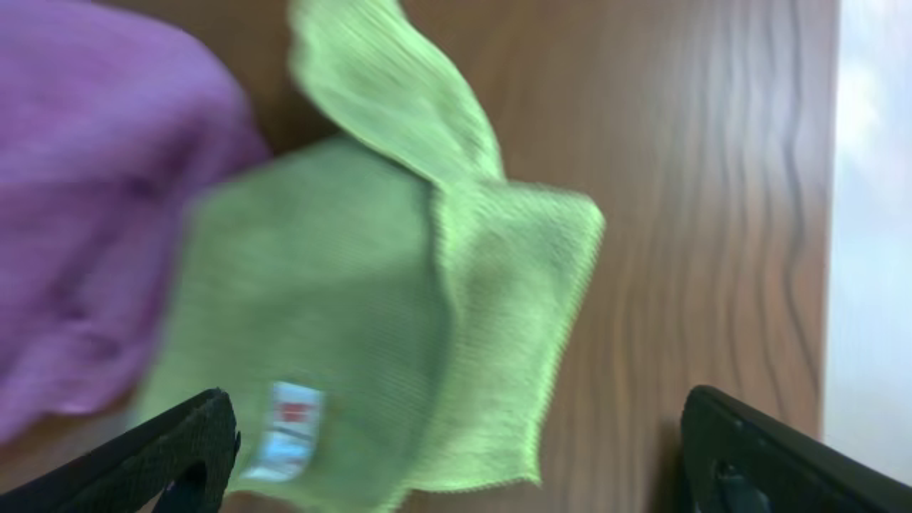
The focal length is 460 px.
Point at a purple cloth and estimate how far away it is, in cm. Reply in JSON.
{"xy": [128, 130], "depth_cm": 19.3}
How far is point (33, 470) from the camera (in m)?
0.19
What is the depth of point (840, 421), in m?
0.21
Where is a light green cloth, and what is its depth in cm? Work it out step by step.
Pixel: (385, 277)
Endpoints: (195, 215), (575, 312)
Span in the image = sqrt((575 - 195)^2 + (312 - 215)^2) = 392 px
Physical span ≈ 16.7 cm
Depth = focal length * physical span / span in the image = 460 * 16.7 / 392 = 19.6 cm
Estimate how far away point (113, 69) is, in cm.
21.3
